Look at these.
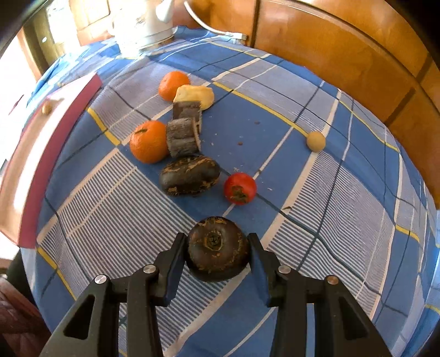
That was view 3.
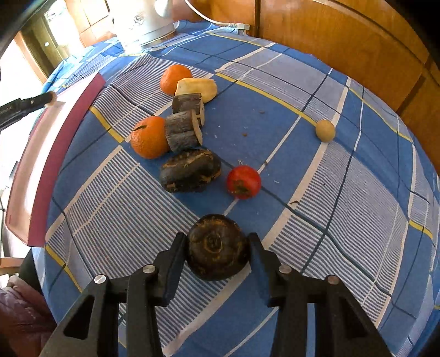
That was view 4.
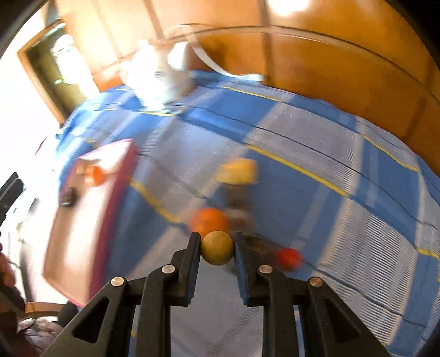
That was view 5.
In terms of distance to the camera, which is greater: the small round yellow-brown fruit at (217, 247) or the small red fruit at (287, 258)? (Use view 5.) The small red fruit.
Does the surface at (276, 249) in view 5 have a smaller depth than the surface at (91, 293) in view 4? No.
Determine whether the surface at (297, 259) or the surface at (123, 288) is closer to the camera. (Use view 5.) The surface at (123, 288).
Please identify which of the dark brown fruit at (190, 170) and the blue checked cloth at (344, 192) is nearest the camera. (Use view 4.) The dark brown fruit.
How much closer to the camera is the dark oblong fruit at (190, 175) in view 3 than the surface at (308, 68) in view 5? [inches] 6.0in.
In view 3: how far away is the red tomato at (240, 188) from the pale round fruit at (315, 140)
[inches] 4.5in.
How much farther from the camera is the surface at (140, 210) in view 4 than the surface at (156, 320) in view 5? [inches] 3.5in.
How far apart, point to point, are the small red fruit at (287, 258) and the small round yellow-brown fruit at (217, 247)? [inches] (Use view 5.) 3.2in.
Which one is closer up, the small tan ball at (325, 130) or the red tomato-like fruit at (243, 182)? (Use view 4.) The red tomato-like fruit.
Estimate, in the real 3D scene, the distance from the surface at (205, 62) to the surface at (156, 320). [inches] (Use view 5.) 17.4in.
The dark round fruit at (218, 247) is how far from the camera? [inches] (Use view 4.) 4.0in.
